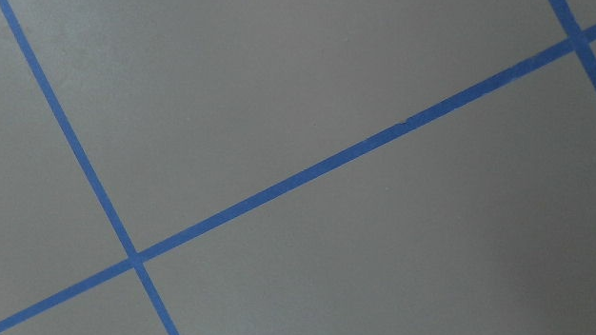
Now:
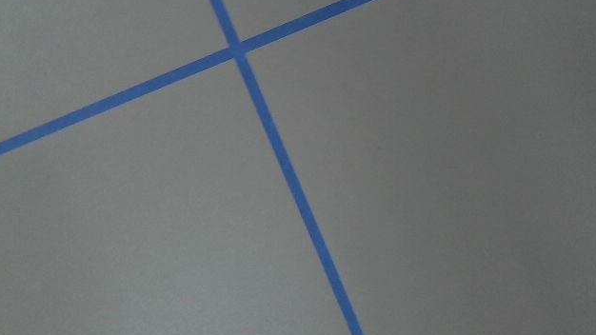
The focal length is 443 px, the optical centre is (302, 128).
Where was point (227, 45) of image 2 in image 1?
[126, 256]
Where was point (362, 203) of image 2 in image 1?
out of view
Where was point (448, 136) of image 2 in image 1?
out of view
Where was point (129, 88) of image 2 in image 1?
[55, 293]
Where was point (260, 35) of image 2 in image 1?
[153, 247]
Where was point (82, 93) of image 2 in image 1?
[20, 298]
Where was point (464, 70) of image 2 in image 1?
[342, 275]
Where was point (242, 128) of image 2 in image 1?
[148, 328]
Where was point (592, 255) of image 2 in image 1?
out of view
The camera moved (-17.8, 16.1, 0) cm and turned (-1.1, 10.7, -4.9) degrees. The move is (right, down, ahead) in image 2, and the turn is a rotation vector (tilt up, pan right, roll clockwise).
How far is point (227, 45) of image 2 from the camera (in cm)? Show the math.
Match in image 1: (126, 256)
Lens distortion: small
Corrected for the turn = (126, 256) rotated by (1.1, -10.7, 4.9) degrees = (11, 239)
Parallax in x = 11 - 227 = -216 px
Pixels from centre = 11 - 302 = -291 px
Depth = (focal length * move right - pixels from centre * move ahead) / parallax = (443 * (-17.8) - (-291) * 0) / (-216) = (-7885.4 - 0) / (-216) = -7885.4 / (-216) = 36.5 cm
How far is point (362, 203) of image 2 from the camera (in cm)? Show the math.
Match in image 1: out of view, so can't triangulate
Estimated depth ≈ 37.7 cm
